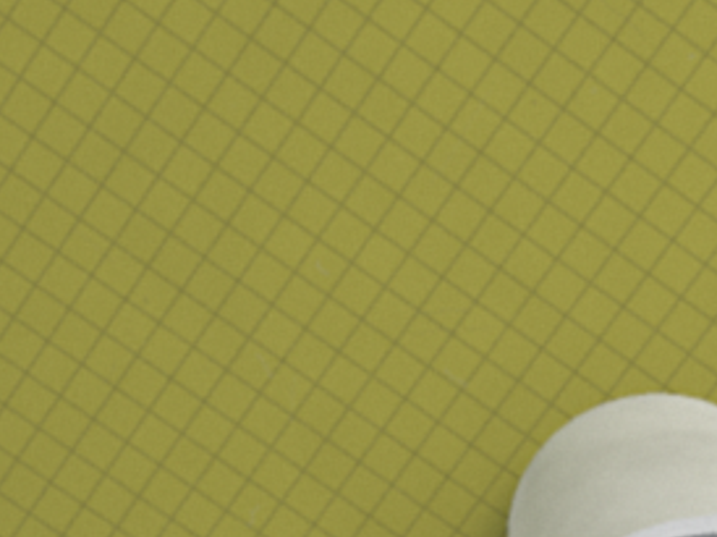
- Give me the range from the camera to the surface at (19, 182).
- 282 millimetres
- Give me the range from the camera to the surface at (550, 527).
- 211 millimetres
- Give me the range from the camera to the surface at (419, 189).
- 267 millimetres
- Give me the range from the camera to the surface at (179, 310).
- 279 millimetres
